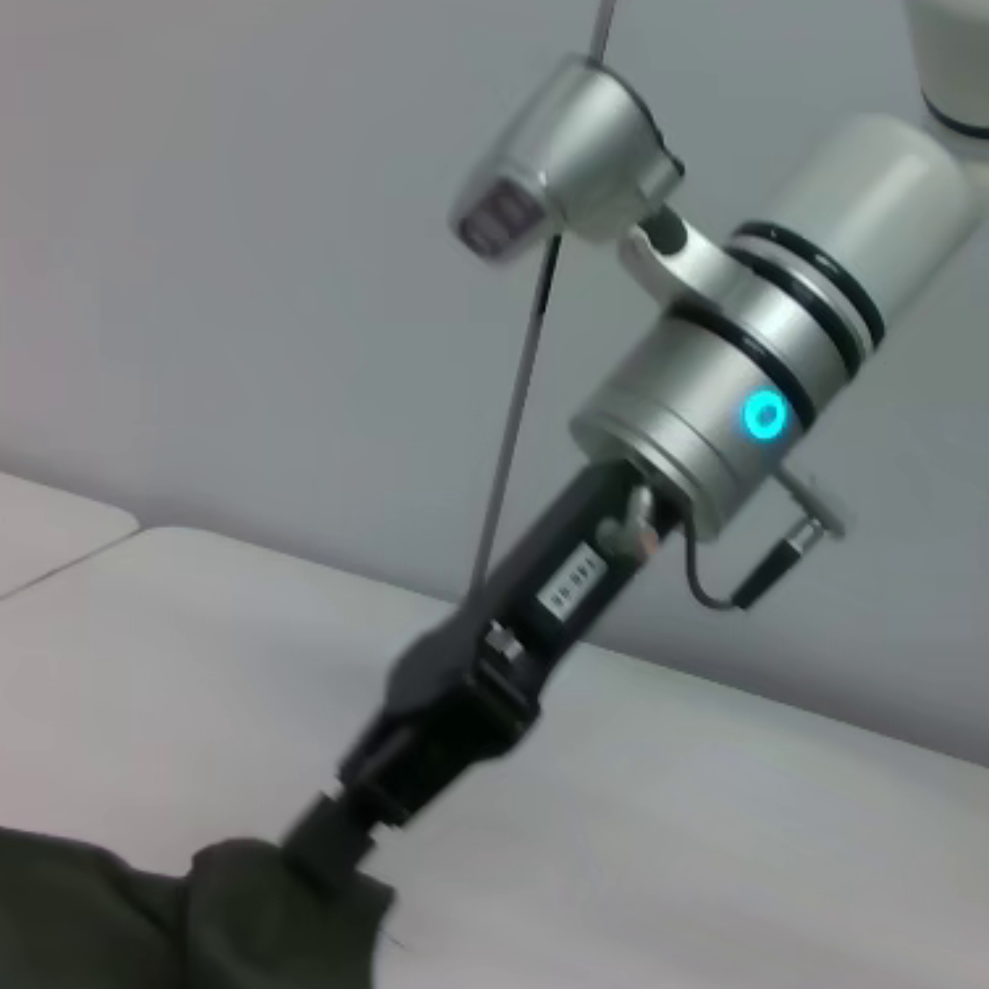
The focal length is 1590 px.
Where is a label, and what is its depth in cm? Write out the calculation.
Location: (583, 567)
Edge pixels: (548, 611), (597, 553)
Size in the image = √((597 − 548)² + (611 − 553)²) = 76 px
True size ≈ 2.2 cm
Distance = focal length × true size / size in the image = 1590 × 2.2 / 76 = 46.0 cm
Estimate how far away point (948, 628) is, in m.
0.777
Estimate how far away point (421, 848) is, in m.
0.571
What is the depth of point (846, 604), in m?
0.786
